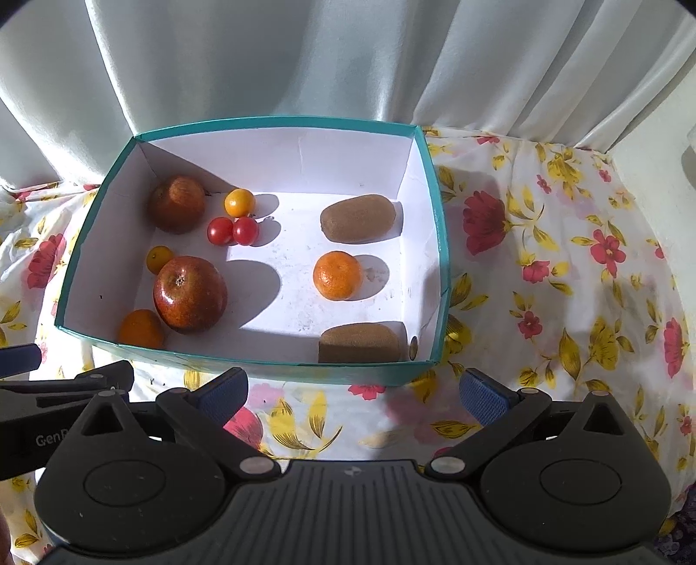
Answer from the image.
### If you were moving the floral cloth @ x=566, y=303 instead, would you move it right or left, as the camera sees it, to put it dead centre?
Left

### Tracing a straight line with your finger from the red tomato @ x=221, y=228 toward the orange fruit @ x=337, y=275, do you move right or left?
Right

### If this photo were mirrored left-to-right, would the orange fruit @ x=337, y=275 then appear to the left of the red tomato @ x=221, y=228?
Yes

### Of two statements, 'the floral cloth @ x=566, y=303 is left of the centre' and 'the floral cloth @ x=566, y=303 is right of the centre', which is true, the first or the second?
The second

